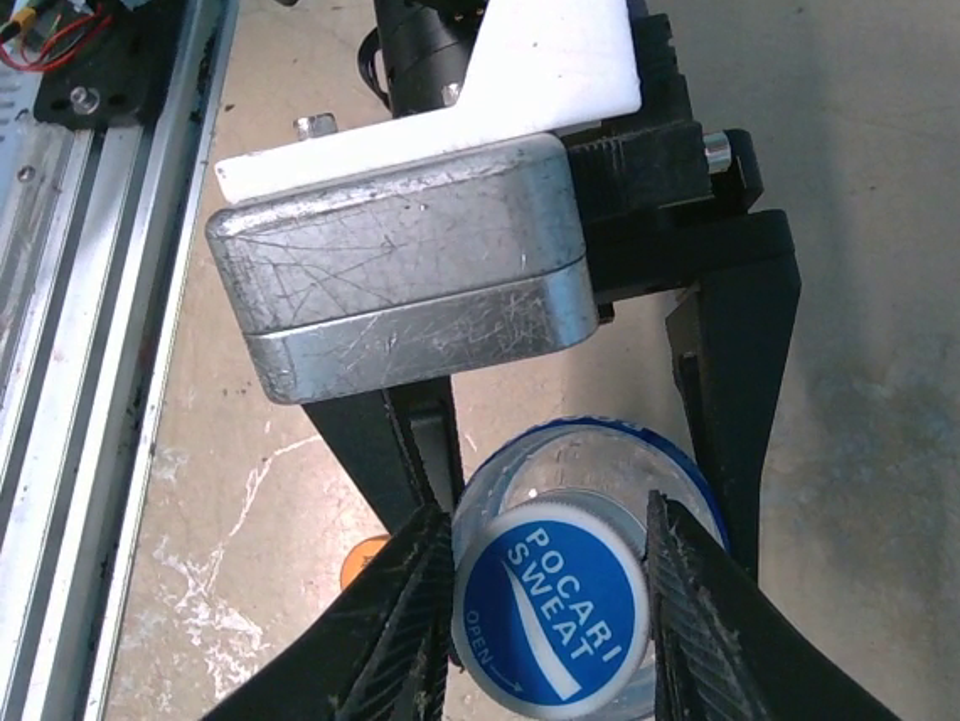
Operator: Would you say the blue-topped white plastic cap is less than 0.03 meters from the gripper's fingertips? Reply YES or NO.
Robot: YES
